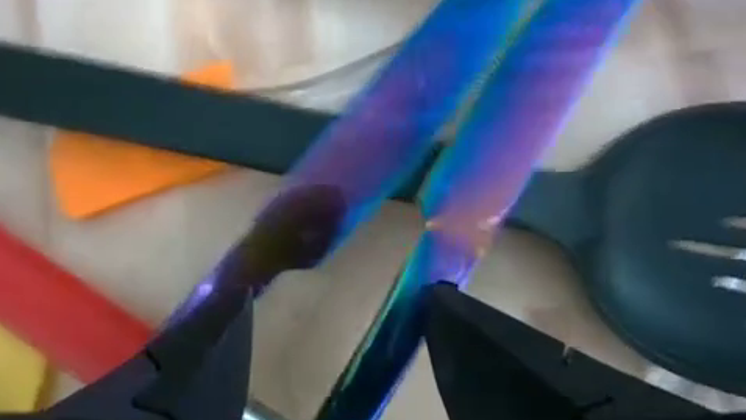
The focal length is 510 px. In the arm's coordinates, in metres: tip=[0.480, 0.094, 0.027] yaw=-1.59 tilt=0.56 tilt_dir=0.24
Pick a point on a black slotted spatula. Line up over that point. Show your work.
Black slotted spatula: pixel (674, 219)
Spot straight below the gripper: (362, 317)
Offset right in the picture ≈ 0.082 m
Offset up in the picture ≈ 0.026 m
Picture right, in the arm's axes = (cos(yaw), sin(yaw)) = (cos(-1.59), sin(-1.59)) = (-0.019, -1.000)
Picture up, in the arm's axes = (-sin(yaw), cos(yaw)) = (1.000, -0.019)
Move = offset right * picture right + offset up * picture up = 0.082 * (-0.019, -1.000) + 0.026 * (1.000, -0.019) = (0.024, -0.082) m
Goal = tip + move = (0.480, 0.094) + (0.024, -0.082) = (0.504, 0.012) m
Distance to move = sqrt(0.024^2 + (-0.082)^2) = 0.085 m
Lined up already (within 0.02 m)? 0.085 >= 0.02, so no
